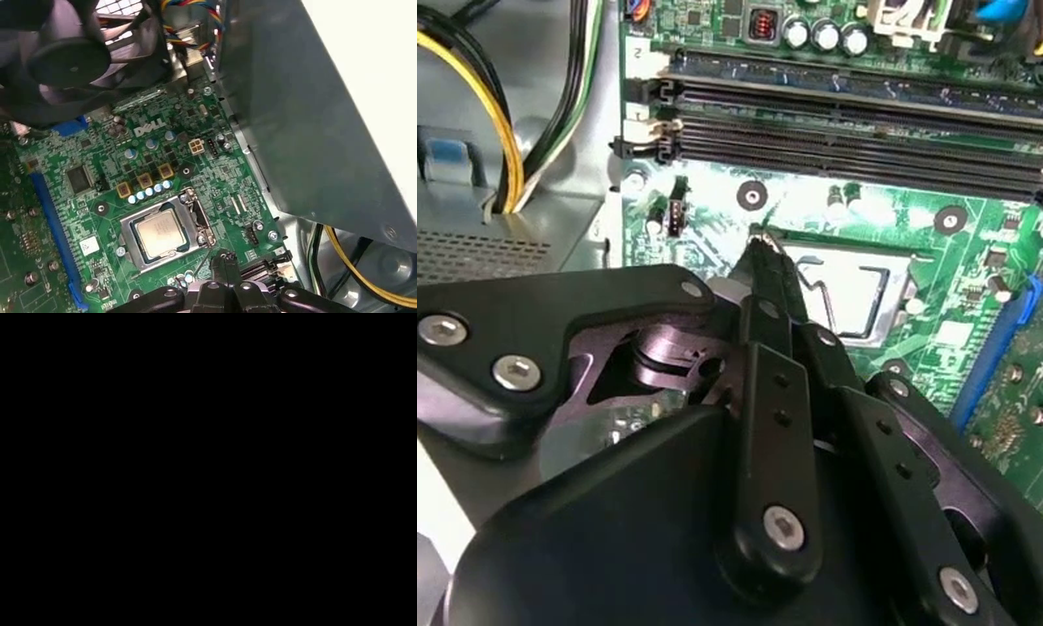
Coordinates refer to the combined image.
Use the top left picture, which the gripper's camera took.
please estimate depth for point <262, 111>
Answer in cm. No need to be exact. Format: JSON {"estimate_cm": 16}
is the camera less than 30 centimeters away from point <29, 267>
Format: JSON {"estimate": true}
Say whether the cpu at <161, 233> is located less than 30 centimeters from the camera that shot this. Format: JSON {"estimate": true}
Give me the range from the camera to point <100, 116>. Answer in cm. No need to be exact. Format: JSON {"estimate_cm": 21}
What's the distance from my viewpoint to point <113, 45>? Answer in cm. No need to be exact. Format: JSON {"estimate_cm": 17}
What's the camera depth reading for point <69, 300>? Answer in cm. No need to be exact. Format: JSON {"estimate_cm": 18}
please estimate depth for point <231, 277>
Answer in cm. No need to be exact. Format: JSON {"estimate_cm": 12}
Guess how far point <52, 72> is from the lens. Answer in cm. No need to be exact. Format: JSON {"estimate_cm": 12}
